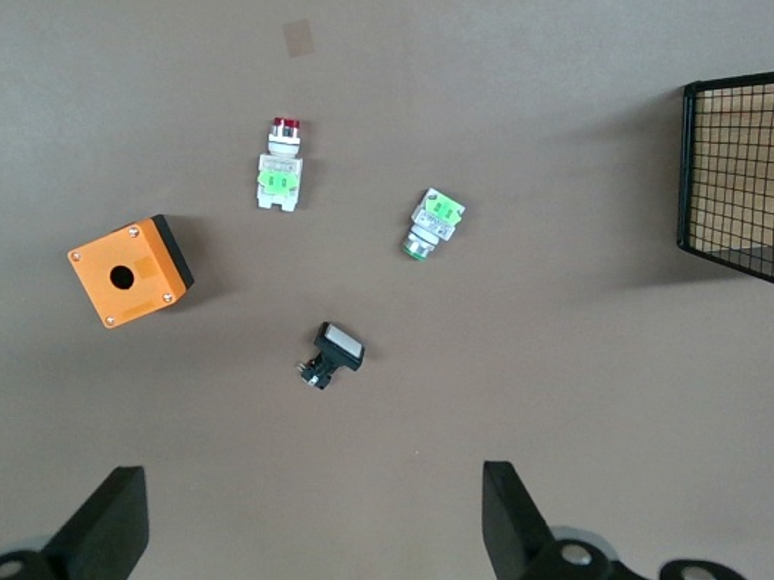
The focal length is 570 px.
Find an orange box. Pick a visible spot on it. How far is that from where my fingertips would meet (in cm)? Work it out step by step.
Where the fingertips would meet: at (318, 476), depth ≈ 16.4 cm
Orange box: at (132, 270), depth ≈ 49.4 cm
Ahead = object depth − fingertip depth = 49.4 − 16.4 = 33.0 cm
Right of the fingertips ≈ -18.2 cm
Down from the fingertips ≈ -5.4 cm
Straight-line distance = √(ahead² + right² + down²) = √(33.0² + (-18.2)² + (-5.4)²) = 38.1 cm
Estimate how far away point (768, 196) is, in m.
0.481
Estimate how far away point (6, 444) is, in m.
0.604
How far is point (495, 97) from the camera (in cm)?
52.1
